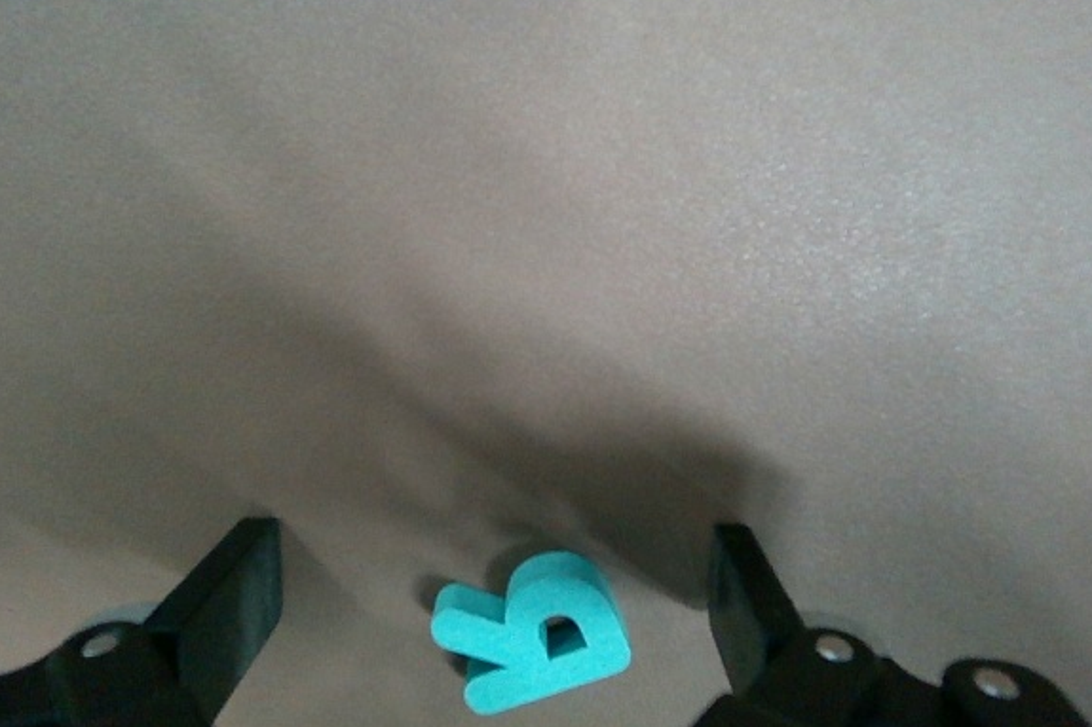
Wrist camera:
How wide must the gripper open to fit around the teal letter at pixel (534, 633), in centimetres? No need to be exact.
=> Around 3 centimetres across.
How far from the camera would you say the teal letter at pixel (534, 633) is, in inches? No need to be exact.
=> 5 inches from the camera.
